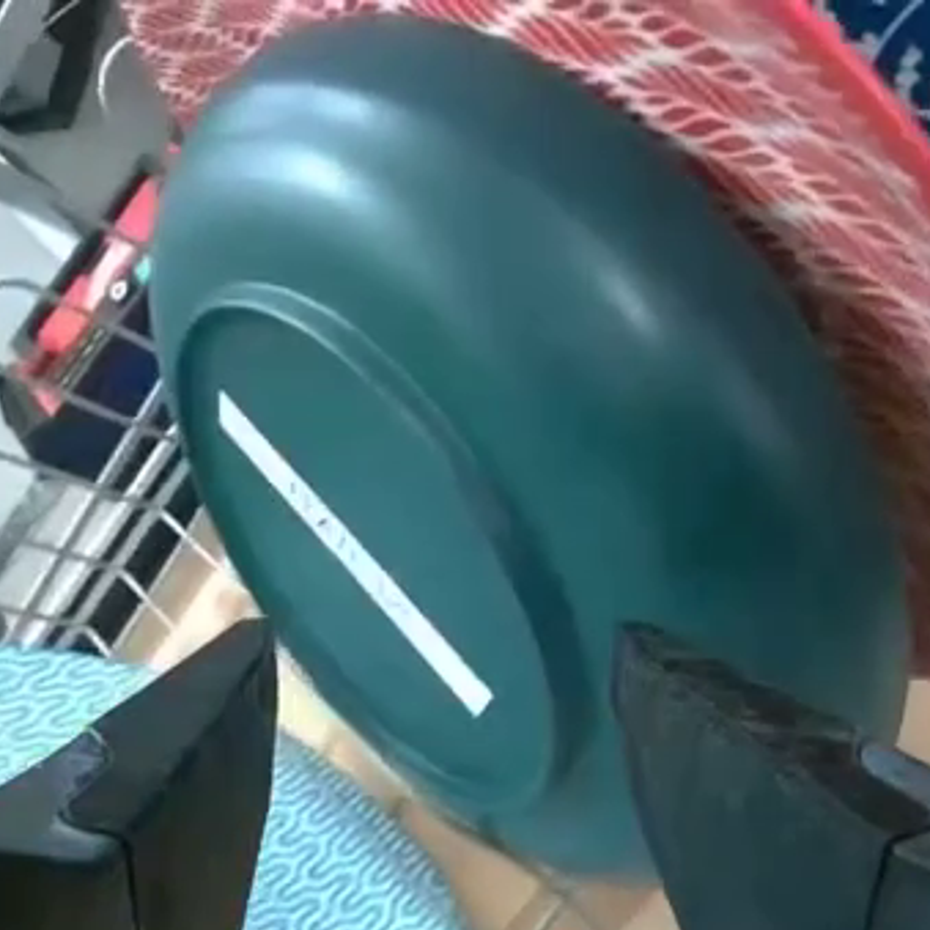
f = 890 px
From the camera's view, is the gripper positioned to the right of the red patterned plate @ <906, 330>?
a. Yes
b. No
b.
Is the dark teal bowl @ <522, 443> to the right of the red patterned plate @ <906, 330> or to the left of it, in the image?
a. left
b. right
a.
If the gripper moves 40 mm forward, will its fingertips undershoot the dark teal bowl @ <522, 443>?
a. No
b. Yes
a.
